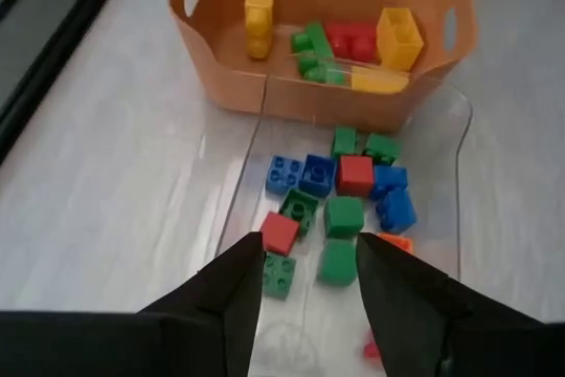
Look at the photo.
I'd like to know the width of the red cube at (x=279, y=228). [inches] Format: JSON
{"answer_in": 1.2}
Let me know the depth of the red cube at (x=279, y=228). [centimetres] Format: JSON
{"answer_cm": 30.1}
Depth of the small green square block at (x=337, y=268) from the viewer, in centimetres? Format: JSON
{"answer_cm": 28.6}
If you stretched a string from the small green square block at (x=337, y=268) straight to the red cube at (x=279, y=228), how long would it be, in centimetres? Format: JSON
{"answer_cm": 6.0}
